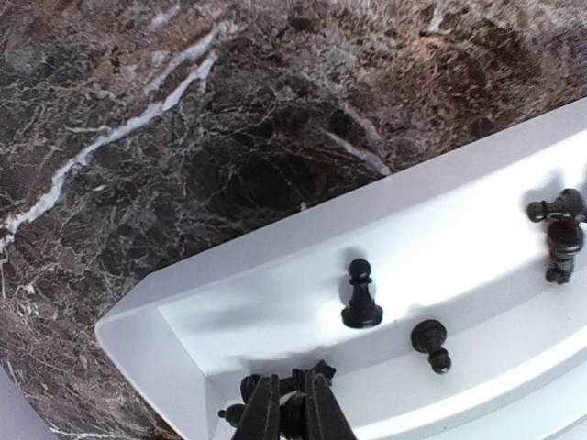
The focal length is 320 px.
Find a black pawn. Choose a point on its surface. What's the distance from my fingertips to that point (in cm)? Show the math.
Where the fingertips would meet: at (293, 387), depth ≈ 9.2 cm
Black pawn: at (359, 295), depth ≈ 10.9 cm
Ahead = object depth - fingertip depth = 10.9 - 9.2 = 1.7 cm
Right of the fingertips ≈ 2.4 cm
Down from the fingertips ≈ -2.7 cm
Straight-line distance = sqrt(ahead^2 + right^2 + down^2) = sqrt(1.7^2 + 2.4^2 + (-2.7)^2) = 4.0 cm
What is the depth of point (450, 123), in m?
0.095
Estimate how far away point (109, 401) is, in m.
0.164
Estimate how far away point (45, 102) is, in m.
0.106
